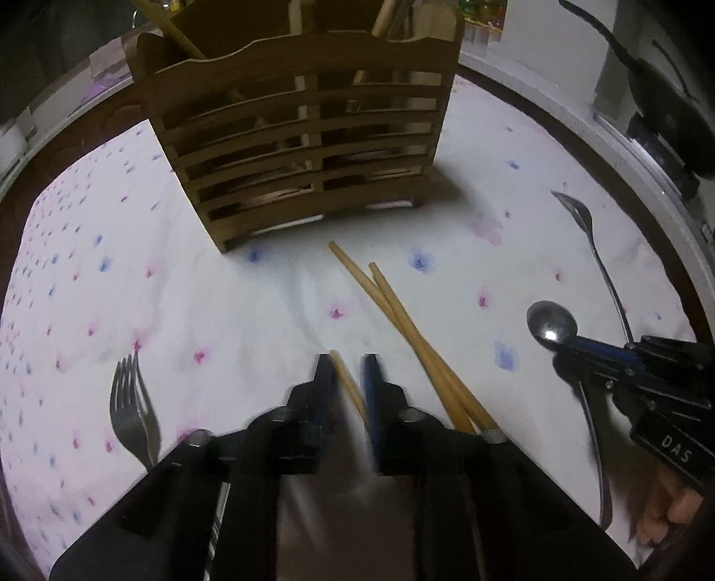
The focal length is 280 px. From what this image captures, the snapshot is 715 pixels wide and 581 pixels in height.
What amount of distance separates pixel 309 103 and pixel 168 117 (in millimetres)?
62

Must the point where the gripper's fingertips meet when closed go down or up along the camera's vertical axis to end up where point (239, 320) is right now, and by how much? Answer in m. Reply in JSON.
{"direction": "up", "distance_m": 0.021}

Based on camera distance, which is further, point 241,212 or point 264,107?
point 241,212

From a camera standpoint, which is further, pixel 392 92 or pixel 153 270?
pixel 153 270

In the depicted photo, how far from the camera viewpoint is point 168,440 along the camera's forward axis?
0.342ft

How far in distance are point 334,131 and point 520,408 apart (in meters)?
0.17

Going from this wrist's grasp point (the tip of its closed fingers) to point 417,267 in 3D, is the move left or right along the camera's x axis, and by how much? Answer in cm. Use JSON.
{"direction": "right", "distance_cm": 4.3}

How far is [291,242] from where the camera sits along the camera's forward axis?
0.16m

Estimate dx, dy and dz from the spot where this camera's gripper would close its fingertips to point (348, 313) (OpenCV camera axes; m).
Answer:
(0.002, -0.024, 0.010)

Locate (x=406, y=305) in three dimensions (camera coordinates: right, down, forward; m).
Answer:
(0.033, 0.006, 0.143)

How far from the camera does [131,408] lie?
10.8cm

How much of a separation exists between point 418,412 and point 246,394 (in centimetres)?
8.1

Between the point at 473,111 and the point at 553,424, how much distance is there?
36.1 centimetres

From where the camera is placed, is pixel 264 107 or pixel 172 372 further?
pixel 172 372

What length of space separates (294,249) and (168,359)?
0.319 ft

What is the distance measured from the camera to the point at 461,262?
0.518 feet

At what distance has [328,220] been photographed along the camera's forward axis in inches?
6.78

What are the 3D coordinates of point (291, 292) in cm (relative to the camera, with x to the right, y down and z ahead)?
(-2.8, 0.0, 14.7)

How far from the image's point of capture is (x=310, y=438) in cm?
7.2

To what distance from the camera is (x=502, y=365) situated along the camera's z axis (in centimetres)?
12.6

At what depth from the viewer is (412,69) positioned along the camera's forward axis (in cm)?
9.5

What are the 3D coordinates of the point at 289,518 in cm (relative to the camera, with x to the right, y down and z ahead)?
(-2.4, 10.0, 9.1)

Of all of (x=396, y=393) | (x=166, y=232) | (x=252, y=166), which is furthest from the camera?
(x=166, y=232)

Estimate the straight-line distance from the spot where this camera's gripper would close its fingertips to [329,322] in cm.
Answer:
2.3

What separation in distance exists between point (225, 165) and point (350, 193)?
0.07 metres

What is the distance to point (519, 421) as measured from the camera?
110 mm

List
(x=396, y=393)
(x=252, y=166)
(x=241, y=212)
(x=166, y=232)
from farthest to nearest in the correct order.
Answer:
1. (x=166, y=232)
2. (x=241, y=212)
3. (x=252, y=166)
4. (x=396, y=393)
